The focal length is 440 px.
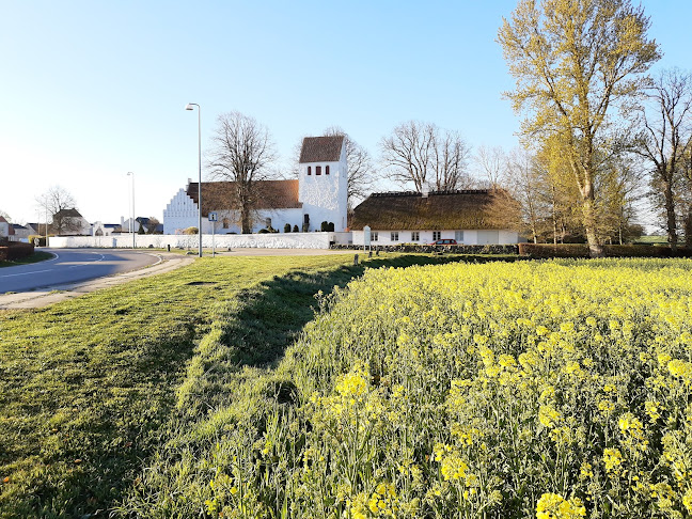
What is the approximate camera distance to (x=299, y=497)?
9.48 ft

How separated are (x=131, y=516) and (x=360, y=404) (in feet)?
6.83

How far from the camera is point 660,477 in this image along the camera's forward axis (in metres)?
2.81

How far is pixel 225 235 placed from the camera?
50.7 m

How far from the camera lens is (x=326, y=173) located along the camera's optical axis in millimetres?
57750

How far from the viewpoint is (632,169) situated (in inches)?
1500

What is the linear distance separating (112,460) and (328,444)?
2293mm

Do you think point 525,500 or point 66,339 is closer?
point 525,500

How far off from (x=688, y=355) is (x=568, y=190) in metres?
31.0

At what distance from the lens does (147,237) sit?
174ft

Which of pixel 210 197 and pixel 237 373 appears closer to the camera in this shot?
pixel 237 373

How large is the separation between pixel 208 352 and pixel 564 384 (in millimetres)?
5505

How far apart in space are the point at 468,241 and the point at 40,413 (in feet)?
146

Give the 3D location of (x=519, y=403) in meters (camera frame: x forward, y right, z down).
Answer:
(3.66, 1.46, 1.21)

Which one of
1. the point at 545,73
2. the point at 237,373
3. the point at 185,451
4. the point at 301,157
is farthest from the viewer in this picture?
the point at 301,157

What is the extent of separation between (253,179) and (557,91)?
39230 mm

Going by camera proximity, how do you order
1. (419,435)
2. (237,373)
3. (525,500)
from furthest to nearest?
(237,373), (419,435), (525,500)

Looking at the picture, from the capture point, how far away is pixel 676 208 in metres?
35.2

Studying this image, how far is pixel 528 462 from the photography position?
3029 millimetres

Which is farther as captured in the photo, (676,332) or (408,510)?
(676,332)

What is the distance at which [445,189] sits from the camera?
6531 centimetres

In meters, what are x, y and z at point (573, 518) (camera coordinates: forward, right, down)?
(1.87, 0.98, 1.11)

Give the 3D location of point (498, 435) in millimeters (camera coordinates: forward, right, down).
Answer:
(3158, 1103, 1273)
